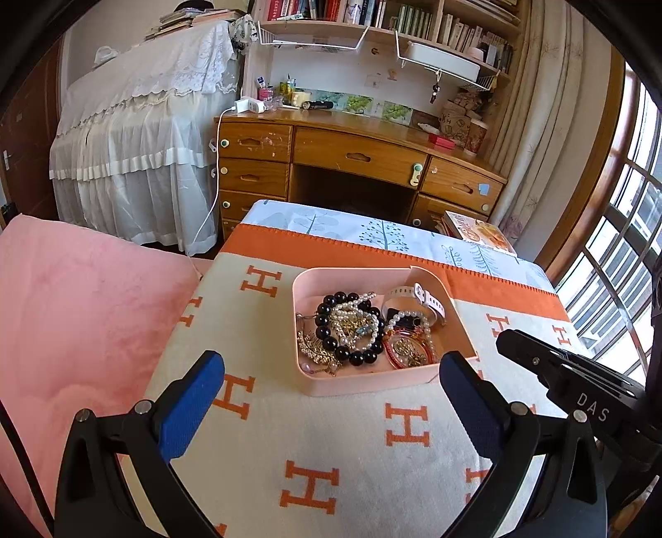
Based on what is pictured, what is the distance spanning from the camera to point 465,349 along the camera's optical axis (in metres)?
0.232

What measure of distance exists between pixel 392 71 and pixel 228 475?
152.7cm

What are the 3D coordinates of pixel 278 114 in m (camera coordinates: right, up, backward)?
(-0.207, 0.673, -0.854)

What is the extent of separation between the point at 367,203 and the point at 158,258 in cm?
102.2

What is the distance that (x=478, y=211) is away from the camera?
34.57 inches

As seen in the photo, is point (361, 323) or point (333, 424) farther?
point (361, 323)

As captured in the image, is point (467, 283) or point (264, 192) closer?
point (467, 283)

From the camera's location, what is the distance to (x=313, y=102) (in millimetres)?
1010

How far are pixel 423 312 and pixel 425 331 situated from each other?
22 mm

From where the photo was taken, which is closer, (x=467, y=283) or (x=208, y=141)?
(x=467, y=283)

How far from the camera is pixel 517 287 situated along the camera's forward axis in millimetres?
384

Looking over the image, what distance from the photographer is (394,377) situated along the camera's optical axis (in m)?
0.210

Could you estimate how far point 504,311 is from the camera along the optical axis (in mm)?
336

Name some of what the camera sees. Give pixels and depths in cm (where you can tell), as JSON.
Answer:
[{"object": "white watch", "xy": [430, 298], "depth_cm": 25.9}, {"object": "window", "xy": [621, 248]}, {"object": "black bead bracelet", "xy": [327, 331]}, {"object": "pink tray", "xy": [375, 383], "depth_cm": 21.4}, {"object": "orange-and-cream blanket", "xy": [315, 439], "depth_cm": 19.3}, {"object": "pink cushion", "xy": [83, 311]}]

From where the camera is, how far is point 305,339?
0.844 ft

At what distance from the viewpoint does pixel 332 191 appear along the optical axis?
1226 mm

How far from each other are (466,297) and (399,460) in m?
0.255

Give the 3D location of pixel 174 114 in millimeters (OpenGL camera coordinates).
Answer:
(-620, 666, -714)
